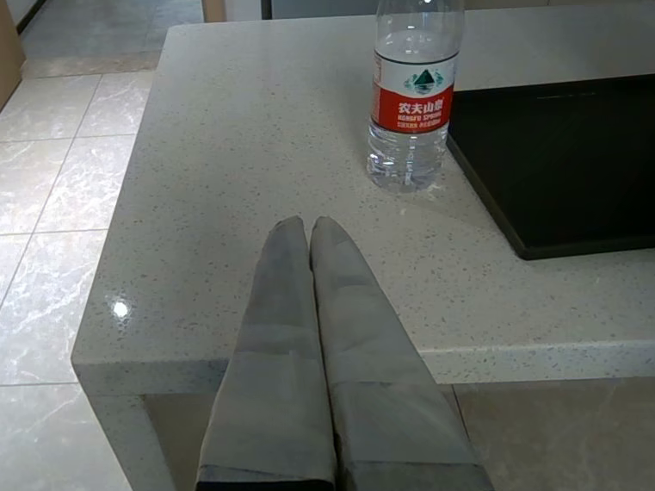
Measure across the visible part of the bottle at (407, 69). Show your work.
True size ≈ 6.0 cm
Opposite edges: (375, 67), (454, 72)
Apparent size = √((454 - 375)² + (72 - 67)²) = 79 px
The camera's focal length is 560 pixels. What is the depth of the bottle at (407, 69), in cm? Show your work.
Depth = focal length · true size / apparent size = 560 · 6.0 / 79 = 42.5 cm
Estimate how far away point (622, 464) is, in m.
1.136
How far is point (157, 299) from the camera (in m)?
0.417
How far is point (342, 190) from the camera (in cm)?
51.0
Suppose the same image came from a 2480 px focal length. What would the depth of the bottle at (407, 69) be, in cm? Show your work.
Depth = focal length · true size / apparent size = 2480 · 6.0 / 79 = 188.4 cm
